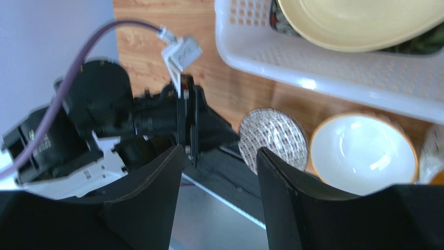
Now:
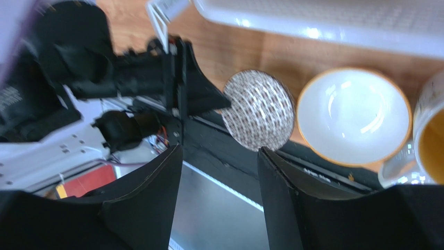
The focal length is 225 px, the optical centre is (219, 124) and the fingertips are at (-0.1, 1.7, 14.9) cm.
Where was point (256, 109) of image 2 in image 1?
[270, 140]
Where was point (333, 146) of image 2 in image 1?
[344, 179]
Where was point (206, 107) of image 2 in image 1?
[217, 143]
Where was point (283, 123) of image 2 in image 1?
[296, 155]
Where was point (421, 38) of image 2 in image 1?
[422, 103]
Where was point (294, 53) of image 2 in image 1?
[306, 92]
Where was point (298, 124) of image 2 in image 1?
[312, 160]
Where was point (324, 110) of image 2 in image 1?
[336, 148]
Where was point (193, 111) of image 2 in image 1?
[204, 147]
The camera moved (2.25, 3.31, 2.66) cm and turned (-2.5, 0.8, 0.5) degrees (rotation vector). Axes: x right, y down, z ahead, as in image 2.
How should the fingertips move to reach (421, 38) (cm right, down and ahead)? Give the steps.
Match in image 1: (422, 103)
Lens distortion: small
Corrected for the turn = (422, 103) rotated by (2.5, -0.8, -0.5) degrees = (417, 92)
Disparity in y = 92 − 38 = 54 px
Pixels from centre = 92 − 124 = -32 px
Depth = (focal length × move down − pixels from centre × move ahead) ÷ disparity = (225 × 3.31 − (-32) × 2.66) ÷ 54 = (744.75 − (-85.12)) ÷ 54 = 829.87 ÷ 54 = 15.4 cm
Right of the camera ≈ 14.0 cm
Down from the camera ≈ -6.0 cm
From the fingertips = (right, down, depth) − fingertips = (14.0, -6.0, 15.4) − (-0.1, 1.7, 14.9) = (14.1, -7.7, 0.5) cm
Between the fingers? no
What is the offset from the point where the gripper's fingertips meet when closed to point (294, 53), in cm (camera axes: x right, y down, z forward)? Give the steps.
Match in image 1: (306, 92)
Lens distortion: small
Corrected for the turn = (306, 92) rotated by (2.5, -0.8, -0.5) degrees = (303, 81)
Disparity in y = 81 − 53 = 28 px
Pixels from centre = 81 − 124 = -43 px
Depth = (focal length × move down − pixels from centre × move ahead) ÷ disparity = (225 × 3.31 − (-43) × 2.66) ÷ 28 = (744.75 − (-114.38)) ÷ 28 = 859.13 ÷ 28 = 30.7 cm
Right of the camera = (x − centre x) × depth ÷ focal length = (294 − 219) × 30.7 ÷ 225 = 10.2 cm
Down from the camera = (y − centre y) × depth ÷ focal length = (53 − 124) × 30.7 ÷ 225 = -9.7 cm
From the fingertips = (right, down, depth) − fingertips = (10.2, -9.7, 30.7) − (-0.1, 1.7, 14.9) = (10.3, -11.4, 15.8) cm
Between the fingers? no
